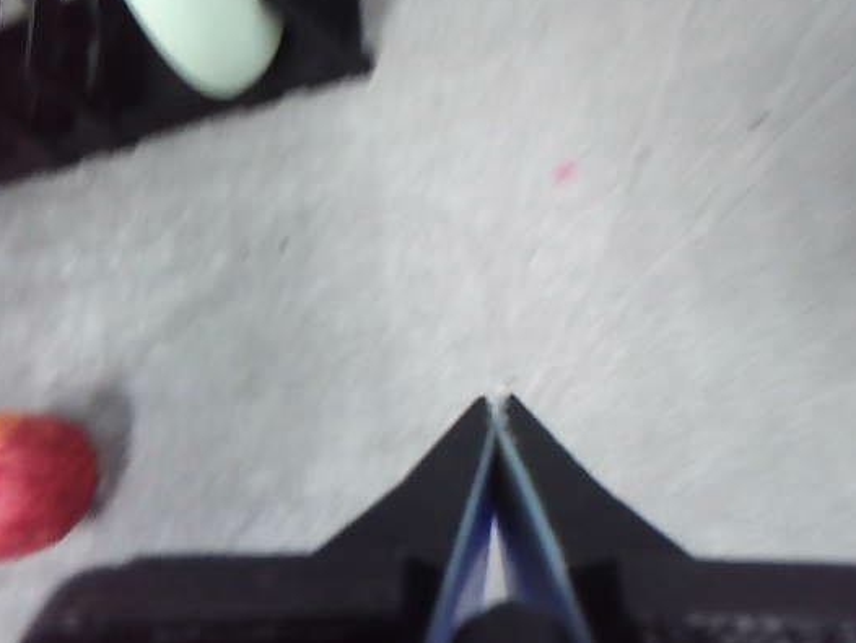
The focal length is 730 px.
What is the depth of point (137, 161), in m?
0.45
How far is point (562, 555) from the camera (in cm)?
7.9
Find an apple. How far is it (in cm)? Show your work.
Location: (23, 485)
Edge pixels: (32, 414), (32, 552)
Apparent size = 552 - 414 = 138 px
Actual size ~ 6.8 cm
Distance from the camera = focal length * actual size / apparent size = 730 * 6.8 / 138 = 36.0 cm
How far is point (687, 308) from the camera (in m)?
0.32
